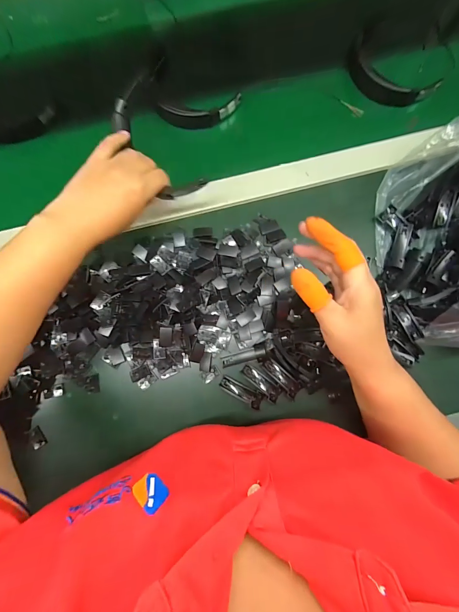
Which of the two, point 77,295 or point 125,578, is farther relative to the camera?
point 77,295

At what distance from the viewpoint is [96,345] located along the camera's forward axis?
1.264 feet

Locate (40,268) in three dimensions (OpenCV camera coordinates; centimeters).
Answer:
(-17.3, -3.5, 26.5)

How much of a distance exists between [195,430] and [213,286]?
181 mm

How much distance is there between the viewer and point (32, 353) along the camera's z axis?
0.376m

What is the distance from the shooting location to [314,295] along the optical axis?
0.262 m

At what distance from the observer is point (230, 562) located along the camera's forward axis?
6.88 inches

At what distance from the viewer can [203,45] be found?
54.4cm

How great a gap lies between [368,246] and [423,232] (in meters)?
0.075

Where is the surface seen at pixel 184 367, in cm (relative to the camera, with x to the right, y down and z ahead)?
(-5.9, 8.1, 38.3)

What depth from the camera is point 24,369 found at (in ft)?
1.213

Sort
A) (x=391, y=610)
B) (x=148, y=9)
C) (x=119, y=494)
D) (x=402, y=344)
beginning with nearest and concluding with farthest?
(x=391, y=610) < (x=119, y=494) < (x=402, y=344) < (x=148, y=9)

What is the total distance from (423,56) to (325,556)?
60.9 cm

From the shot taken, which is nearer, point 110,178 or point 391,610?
point 391,610

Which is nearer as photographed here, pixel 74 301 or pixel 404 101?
pixel 74 301

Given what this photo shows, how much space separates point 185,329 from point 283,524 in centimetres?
23.3

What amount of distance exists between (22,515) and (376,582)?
21.8 cm

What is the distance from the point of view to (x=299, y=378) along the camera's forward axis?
37.0 cm

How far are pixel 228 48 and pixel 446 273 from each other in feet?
1.886

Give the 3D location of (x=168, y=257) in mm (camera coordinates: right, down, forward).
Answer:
(-83, -65, 394)

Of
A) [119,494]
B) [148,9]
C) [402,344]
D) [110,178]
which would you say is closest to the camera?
[119,494]

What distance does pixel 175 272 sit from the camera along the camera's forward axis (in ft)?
1.283

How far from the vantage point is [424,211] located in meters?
0.396
